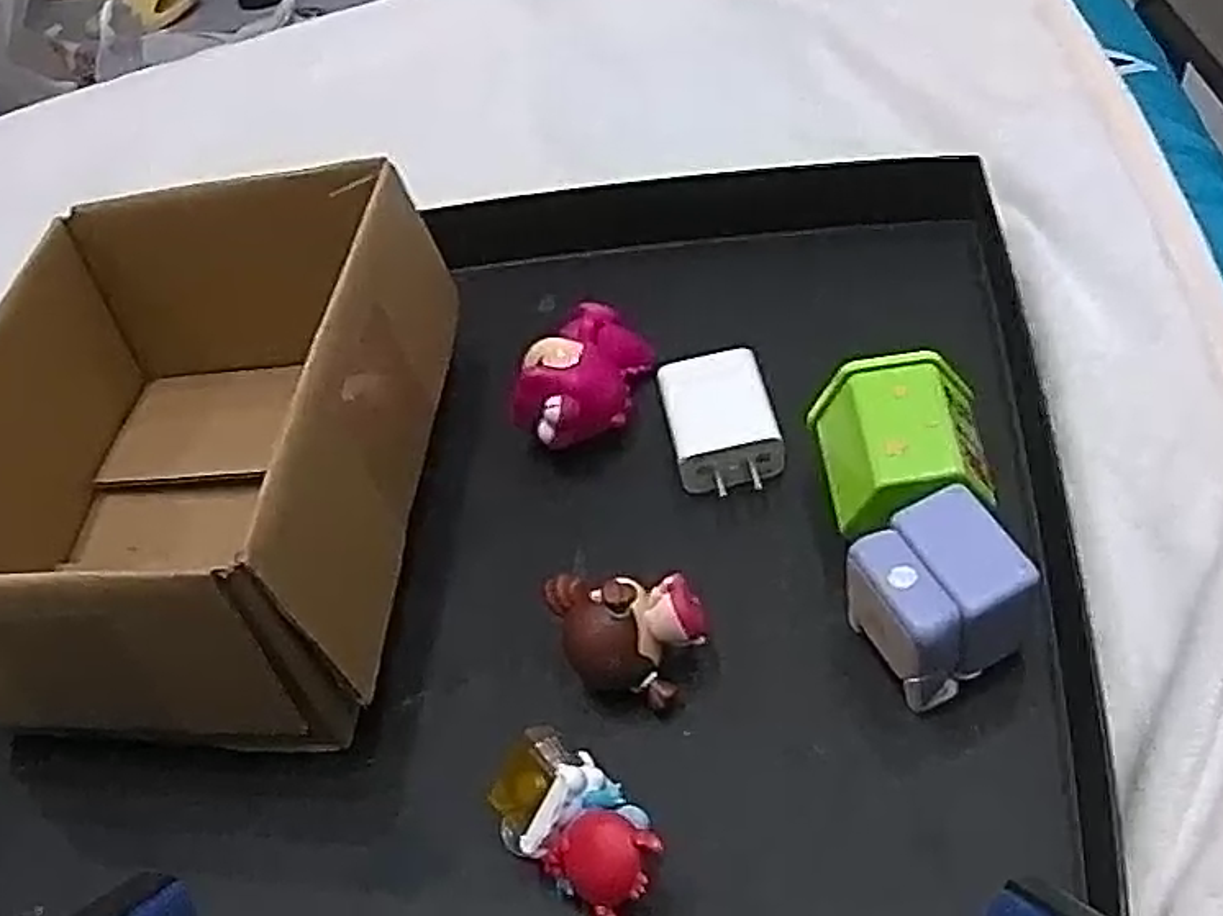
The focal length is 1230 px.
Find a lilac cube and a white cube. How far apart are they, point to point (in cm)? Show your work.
Lilac cube: pixel (958, 541), depth: about 34.3 cm
White cube: pixel (712, 394), depth: about 42.9 cm
Difference in the image plane: about 8.4 cm
Depth difference = 42.9 - 34.3 = 8.6 cm
Distance = sqrt(difference in the image plane^2 + depth difference^2) = sqrt(8.4^2 + 8.6^2) = 12.0 cm
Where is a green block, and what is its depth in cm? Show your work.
Position in the image: (894, 423)
Edges: (821, 458), (974, 420)
Size in pixels = sqrt((974 - 821)^2 + (458 - 420)^2) = 158 px
Actual size: about 5.1 cm
Depth = focal length * actual size / size in pixels = 1230 * 5.1 / 158 = 39.7 cm
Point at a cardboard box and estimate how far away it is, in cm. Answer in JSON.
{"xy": [146, 512], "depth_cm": 45.8}
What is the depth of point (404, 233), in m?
0.419
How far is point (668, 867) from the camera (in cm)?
34.6
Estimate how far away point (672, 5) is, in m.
0.656
